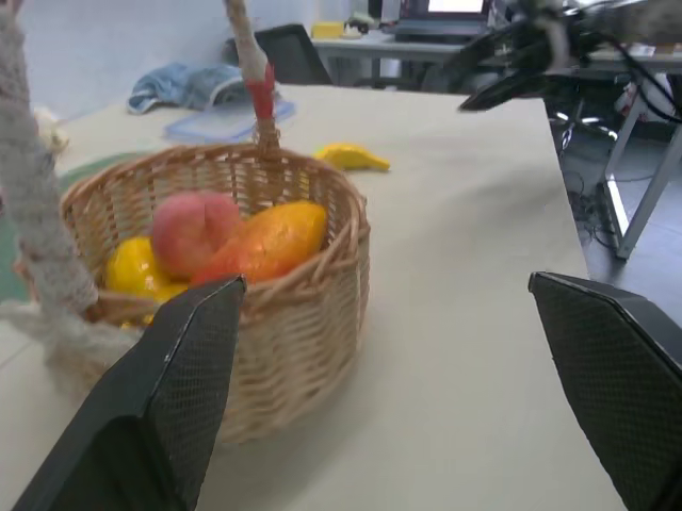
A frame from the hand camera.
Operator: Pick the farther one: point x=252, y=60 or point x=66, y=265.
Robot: point x=252, y=60
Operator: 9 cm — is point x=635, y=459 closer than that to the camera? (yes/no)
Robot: Yes.
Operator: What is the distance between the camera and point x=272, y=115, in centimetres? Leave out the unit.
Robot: 30.1
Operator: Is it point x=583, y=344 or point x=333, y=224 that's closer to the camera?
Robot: point x=583, y=344
